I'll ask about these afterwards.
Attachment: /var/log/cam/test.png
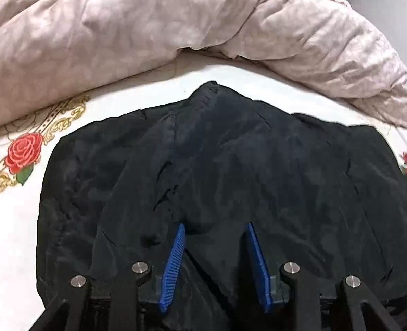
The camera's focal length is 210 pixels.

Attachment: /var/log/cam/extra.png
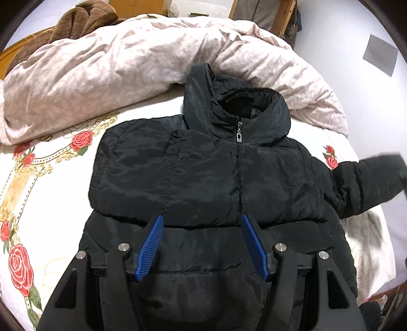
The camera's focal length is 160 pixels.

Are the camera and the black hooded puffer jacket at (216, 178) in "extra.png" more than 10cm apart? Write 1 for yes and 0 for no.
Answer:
1
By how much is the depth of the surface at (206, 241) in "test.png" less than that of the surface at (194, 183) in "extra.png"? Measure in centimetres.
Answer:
7.5cm.
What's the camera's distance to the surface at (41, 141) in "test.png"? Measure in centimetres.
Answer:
20.6cm.
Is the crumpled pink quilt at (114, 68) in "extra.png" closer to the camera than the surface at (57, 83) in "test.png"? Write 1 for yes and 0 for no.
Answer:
0
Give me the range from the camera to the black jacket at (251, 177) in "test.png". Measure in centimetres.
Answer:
14.5cm.
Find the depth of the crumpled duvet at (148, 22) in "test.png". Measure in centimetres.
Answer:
23.4cm.
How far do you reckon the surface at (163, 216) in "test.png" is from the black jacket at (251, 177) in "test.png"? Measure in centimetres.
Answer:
6.5cm.
